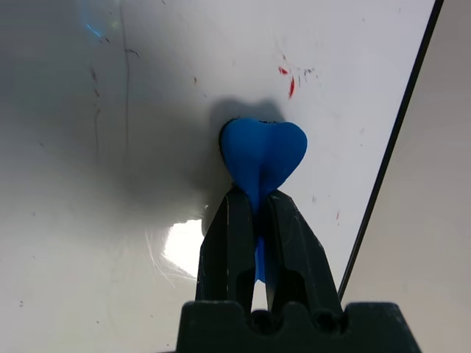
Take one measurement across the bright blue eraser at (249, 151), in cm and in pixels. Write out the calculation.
Actual size ~ 3.4 cm
Opposite edges: (221, 130), (285, 180)
Apparent size = sqrt((285 - 221)**2 + (180 - 130)**2) = 81 px
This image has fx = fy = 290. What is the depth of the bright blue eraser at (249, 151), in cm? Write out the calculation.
Distance from the camera = focal length * actual size / apparent size = 290 * 3.4 / 81 = 12.2 cm
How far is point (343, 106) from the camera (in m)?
0.142
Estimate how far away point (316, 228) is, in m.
0.166
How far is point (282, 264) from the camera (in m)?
0.082
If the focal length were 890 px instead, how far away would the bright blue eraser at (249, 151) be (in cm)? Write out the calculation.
Distance from the camera = focal length * actual size / apparent size = 890 * 3.4 / 81 = 37.4 cm
